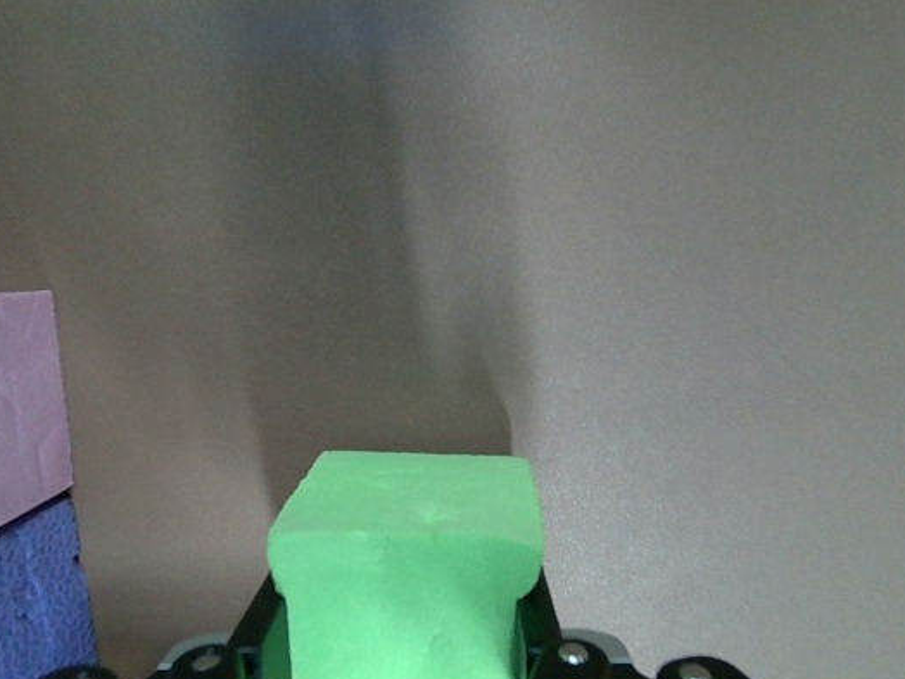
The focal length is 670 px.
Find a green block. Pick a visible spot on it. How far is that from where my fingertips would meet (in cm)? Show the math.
Where the fingertips would meet: at (407, 591), depth: about 16.4 cm
Green block: at (406, 557), depth: about 13.4 cm
Forward = object depth - fingertip depth = 13.4 - 16.4 = -3.0 cm
Right of the fingertips: about 0.2 cm
Down from the fingertips: about -1.8 cm
Straight-line distance = sqrt(forward^2 + right^2 + down^2) = sqrt((-3.0)^2 + 0.2^2 + (-1.8)^2) = 3.5 cm
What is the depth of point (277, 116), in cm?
19.5
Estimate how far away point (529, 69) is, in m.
0.195
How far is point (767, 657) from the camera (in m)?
0.212
